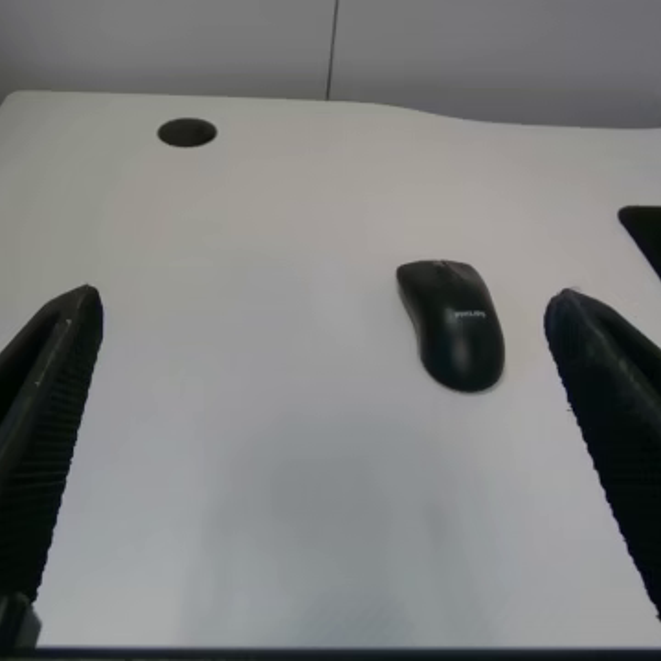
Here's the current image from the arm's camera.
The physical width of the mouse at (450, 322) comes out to 5.2 cm.
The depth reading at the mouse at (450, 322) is 38.0 cm.
